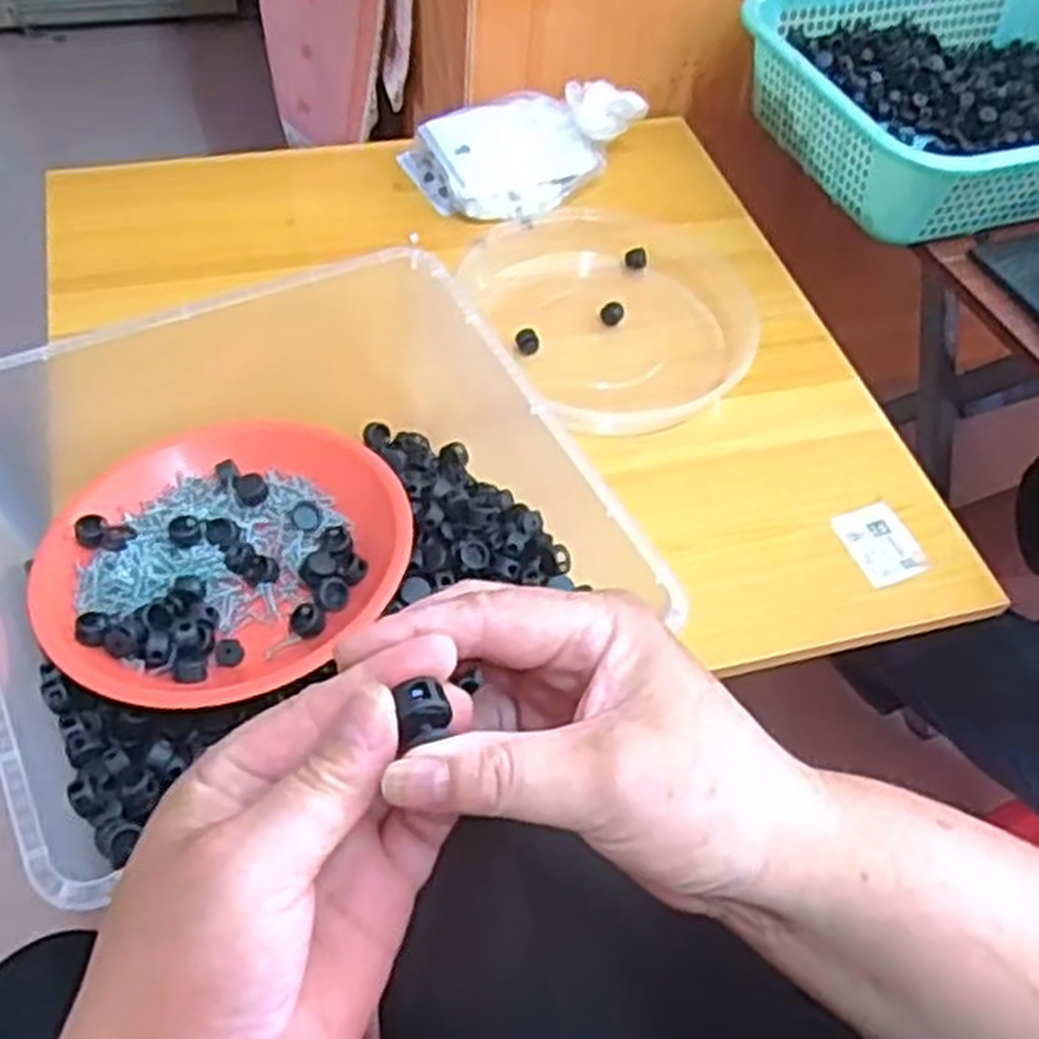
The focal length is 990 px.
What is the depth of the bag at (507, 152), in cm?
91.3
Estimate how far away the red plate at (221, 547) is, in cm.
53.2
